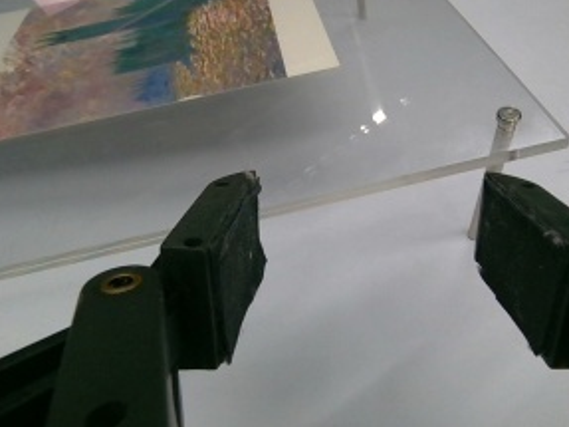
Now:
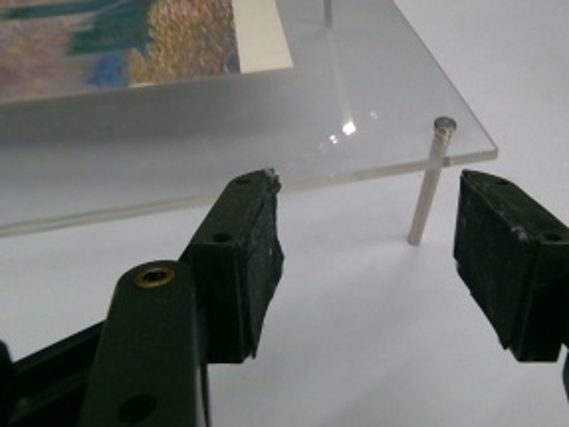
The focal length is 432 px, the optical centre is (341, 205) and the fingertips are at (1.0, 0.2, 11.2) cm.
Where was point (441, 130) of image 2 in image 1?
[504, 121]
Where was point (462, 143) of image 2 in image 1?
[527, 134]
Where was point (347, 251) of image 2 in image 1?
[405, 250]
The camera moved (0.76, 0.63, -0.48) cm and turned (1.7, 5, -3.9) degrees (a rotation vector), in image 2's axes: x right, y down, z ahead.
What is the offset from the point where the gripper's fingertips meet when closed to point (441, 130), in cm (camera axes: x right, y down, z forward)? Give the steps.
Same point in image 1: (504, 121)
Lens distortion: small
With the camera's turn undone = (504, 121) rotated by (-1.7, -5, 3.9) degrees = (466, 146)
Disparity in x = 466 - 441 = 25 px
Pixels from centre = 466 - 341 = 125 px
Depth = (focal length * move right - pixels from centre * move ahead) / disparity = (432 * 0.76 - 125 * (-0.48)) / 25 = (328.32 - (-60)) / 25 = 388.32 / 25 = 15.5 cm
Right of the camera = (x - centre x) * depth / focal length = (441 - 341) * 15.5 / 432 = 3.6 cm
Down from the camera = (y - centre y) * depth / focal length = (130 - 205) * 15.5 / 432 = -2.7 cm
From the fingertips = (right, down, depth) - fingertips = (3.6, -2.7, 15.5) - (1.0, 0.2, 11.2) = (2.6, -2.9, 4.3) cm
Between the fingers? no
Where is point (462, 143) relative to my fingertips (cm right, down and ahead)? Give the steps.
Same point in image 1: (527, 134)
Lens distortion: small
With the camera's turn undone = (527, 134) rotated by (-1.7, -5, 3.9) degrees = (487, 160)
Disparity in x = 487 - 462 = 25 px
Pixels from centre = 487 - 341 = 146 px
Depth = (focal length * move right - pixels from centre * move ahead) / disparity = (432 * 0.76 - 146 * (-0.48)) / 25 = (328.32 - (-70.08)) / 25 = 398.4 / 25 = 15.9 cm
Right of the camera = (x - centre x) * depth / focal length = (462 - 341) * 15.9 / 432 = 4.5 cm
Down from the camera = (y - centre y) * depth / focal length = (143 - 205) * 15.9 / 432 = -2.3 cm
From the fingertips = (right, down, depth) - fingertips = (4.5, -2.3, 15.9) - (1.0, 0.2, 11.2) = (3.5, -2.5, 4.7) cm
Between the fingers? no
